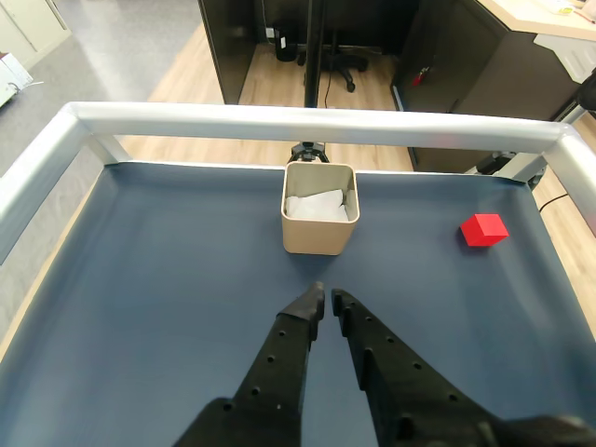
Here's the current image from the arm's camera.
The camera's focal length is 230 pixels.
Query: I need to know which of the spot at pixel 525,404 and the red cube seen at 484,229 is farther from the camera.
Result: The red cube seen at 484,229.
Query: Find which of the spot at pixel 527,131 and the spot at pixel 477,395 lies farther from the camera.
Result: The spot at pixel 527,131.
